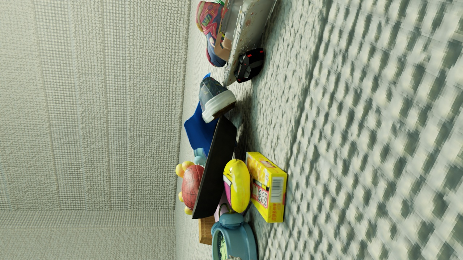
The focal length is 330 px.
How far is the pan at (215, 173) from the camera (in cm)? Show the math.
Edges: (229, 120), (201, 218)
Real span ≈ 23.7 cm
Apparent span = √((229 - 201)² + (218 - 120)²) = 102 px
Depth = focal length × real span / apparent span = 330 × 23.7 / 102 = 76.7 cm
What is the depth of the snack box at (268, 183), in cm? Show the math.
Edges: (258, 152), (269, 223)
Real span ≈ 11.9 cm
Apparent span = √((269 - 258)² + (223 - 152)²) = 72 px
Depth = focal length × real span / apparent span = 330 × 11.9 / 72 = 54.5 cm
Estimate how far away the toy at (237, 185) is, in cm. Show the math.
Edges: (237, 159), (236, 212)
Real span ≈ 9.3 cm
Apparent span = √((237 - 236)² + (212 - 159)²) = 53 px
Depth = focal length × real span / apparent span = 330 × 9.3 / 53 = 57.9 cm
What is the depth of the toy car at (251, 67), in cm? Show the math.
Edges: (262, 48), (238, 82)
Real span ≈ 8.0 cm
Apparent span = √((262 - 238)² + (82 - 48)²) = 42 px
Depth = focal length × real span / apparent span = 330 × 8.0 / 42 = 62.9 cm
